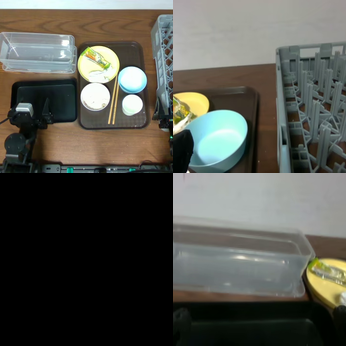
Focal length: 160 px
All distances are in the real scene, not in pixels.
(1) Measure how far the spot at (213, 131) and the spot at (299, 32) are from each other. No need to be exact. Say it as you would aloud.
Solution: four hundred thirty millimetres
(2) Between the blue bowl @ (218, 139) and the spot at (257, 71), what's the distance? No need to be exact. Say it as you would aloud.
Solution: three hundred seven millimetres
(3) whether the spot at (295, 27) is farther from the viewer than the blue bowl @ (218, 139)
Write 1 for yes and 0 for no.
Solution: 1
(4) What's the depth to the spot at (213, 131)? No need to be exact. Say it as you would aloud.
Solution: three hundred ten millimetres
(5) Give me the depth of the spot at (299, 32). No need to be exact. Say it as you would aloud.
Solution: five hundred forty-two millimetres
